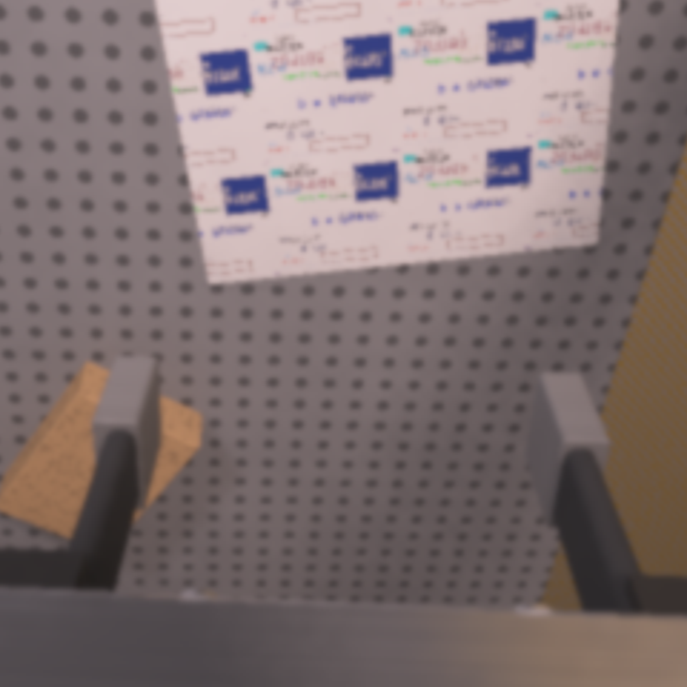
Roughly how far is the box at (67, 456) from the point at (382, 336) in the actual scene (inches)? 7.6 inches
Let me check the distance from the point at (253, 218) to the point at (10, 445). Measure in inches. 8.6 inches
Measure the point at (93, 267) to the point at (135, 93), straight line. Measure in inches. 4.1 inches
Depth comparison between the point at (382, 336) and the point at (135, 93): which is farther? the point at (382, 336)
Depth comparison between the point at (10, 445) and the point at (253, 218): which is farther? the point at (10, 445)
